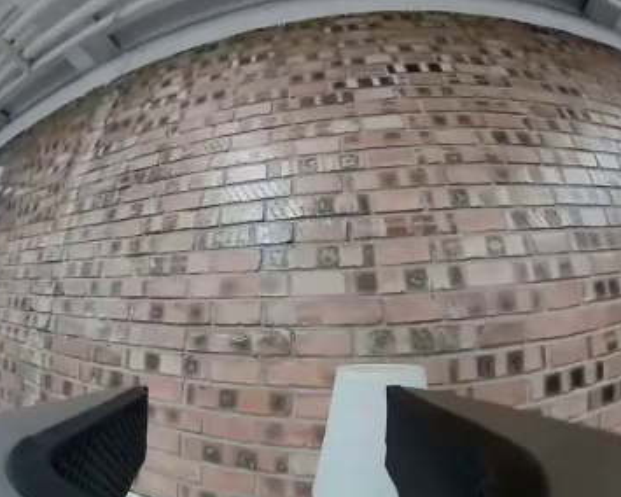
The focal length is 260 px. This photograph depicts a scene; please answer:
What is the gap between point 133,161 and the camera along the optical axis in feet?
2.467

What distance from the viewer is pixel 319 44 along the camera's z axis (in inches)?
33.74

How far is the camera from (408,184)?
0.619 metres

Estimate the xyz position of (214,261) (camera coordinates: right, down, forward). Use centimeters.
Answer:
(-22.8, 3.1, 59.9)

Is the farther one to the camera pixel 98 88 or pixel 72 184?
pixel 98 88

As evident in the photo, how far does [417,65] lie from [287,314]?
0.876m

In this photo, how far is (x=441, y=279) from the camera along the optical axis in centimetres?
53.8

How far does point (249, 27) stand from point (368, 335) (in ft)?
4.291

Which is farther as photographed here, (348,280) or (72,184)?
(72,184)

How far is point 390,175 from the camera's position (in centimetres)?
63.2

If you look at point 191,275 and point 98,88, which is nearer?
point 191,275

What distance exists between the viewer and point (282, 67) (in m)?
0.827

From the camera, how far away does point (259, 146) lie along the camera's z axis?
705 mm

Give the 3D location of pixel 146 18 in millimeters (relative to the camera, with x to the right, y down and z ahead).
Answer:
(-978, -1501, 1164)

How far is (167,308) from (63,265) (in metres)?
0.483

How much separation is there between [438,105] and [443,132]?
0.348 ft

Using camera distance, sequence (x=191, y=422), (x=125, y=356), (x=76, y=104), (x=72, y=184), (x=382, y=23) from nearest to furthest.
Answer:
(x=191, y=422) < (x=125, y=356) < (x=72, y=184) < (x=382, y=23) < (x=76, y=104)

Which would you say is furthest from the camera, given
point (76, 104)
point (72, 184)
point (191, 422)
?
point (76, 104)

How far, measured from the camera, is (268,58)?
0.857 metres

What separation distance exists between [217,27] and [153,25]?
684mm

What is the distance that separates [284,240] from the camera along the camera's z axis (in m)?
0.600

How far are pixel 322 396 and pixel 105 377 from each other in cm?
55.4

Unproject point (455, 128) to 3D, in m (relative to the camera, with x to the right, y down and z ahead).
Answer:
(0.405, -0.323, 0.667)
